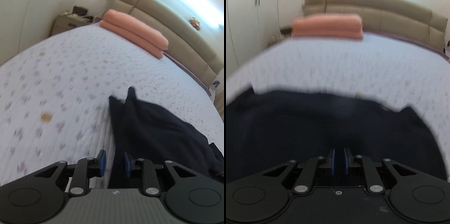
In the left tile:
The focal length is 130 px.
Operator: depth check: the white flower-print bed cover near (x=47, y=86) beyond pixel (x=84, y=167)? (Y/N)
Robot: Y
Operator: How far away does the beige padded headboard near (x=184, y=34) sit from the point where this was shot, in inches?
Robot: 48.9 inches
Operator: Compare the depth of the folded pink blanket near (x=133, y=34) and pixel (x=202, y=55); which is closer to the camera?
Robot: The folded pink blanket near (x=133, y=34)
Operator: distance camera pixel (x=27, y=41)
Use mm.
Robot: 988 millimetres
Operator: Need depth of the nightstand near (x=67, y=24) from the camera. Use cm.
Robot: 121.1 centimetres
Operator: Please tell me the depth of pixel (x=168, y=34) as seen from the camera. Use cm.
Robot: 126.8 centimetres
